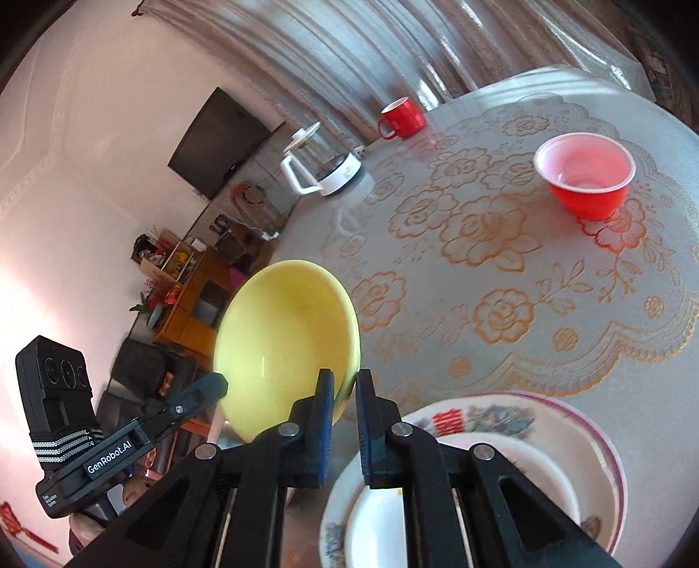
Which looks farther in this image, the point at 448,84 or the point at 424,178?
the point at 448,84

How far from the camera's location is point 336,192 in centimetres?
63.4

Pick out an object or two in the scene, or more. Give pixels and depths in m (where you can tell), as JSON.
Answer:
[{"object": "red bowl", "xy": [586, 175]}, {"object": "yellow bowl", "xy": [284, 341], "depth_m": 0.194}]

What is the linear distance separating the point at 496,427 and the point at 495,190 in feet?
0.938

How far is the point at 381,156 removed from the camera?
23.10 inches

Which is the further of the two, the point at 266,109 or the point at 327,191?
the point at 266,109

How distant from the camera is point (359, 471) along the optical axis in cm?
16.9

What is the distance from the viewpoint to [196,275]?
263.3 centimetres

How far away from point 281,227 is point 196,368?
163.9 centimetres

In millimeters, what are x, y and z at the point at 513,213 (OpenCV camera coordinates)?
(191, -104, 246)

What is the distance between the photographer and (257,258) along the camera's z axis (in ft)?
7.590

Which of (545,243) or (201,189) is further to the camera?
(201,189)

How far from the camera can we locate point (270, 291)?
0.616 ft

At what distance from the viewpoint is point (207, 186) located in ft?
6.926

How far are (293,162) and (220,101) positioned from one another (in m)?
1.693

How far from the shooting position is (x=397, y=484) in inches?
2.65

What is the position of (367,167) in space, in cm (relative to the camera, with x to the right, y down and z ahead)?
(5.9, -33.5, 59.6)

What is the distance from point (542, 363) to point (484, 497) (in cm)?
15.7
